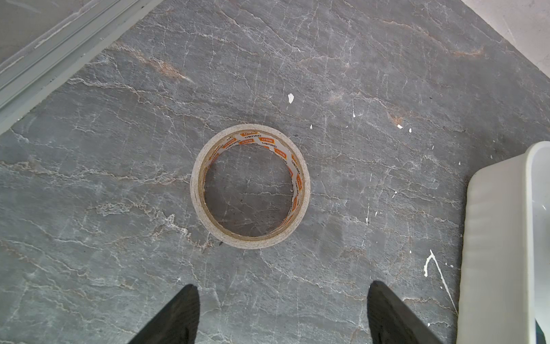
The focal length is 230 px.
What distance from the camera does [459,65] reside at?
305 millimetres

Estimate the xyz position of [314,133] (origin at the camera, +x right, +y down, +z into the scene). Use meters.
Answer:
(0.039, -0.035, 0.225)

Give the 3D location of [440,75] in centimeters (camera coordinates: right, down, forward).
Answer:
(21.6, -11.8, 28.9)

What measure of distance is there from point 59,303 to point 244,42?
0.243 m

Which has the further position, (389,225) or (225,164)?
(389,225)

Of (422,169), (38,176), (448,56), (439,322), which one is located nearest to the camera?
(38,176)

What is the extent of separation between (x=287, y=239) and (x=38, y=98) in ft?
0.714

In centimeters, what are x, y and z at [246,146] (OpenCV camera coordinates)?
(-2.5, -2.1, 20.6)

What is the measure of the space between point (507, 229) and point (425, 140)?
4.27 inches

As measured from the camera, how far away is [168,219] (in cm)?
17.8

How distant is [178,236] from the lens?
17.7 centimetres

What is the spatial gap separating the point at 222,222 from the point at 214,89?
0.373 ft

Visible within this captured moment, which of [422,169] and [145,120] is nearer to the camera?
[145,120]

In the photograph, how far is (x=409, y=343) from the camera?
64 millimetres

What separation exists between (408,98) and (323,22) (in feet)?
0.430

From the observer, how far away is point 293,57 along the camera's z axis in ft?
0.798

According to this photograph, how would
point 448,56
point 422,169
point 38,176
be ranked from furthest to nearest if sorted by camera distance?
1. point 448,56
2. point 422,169
3. point 38,176

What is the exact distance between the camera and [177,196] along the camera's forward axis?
0.184 meters

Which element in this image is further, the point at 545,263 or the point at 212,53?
the point at 545,263

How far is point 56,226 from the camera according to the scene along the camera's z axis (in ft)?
0.531

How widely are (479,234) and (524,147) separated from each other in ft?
0.598

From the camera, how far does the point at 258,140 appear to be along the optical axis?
0.200 meters

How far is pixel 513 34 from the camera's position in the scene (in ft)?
1.145
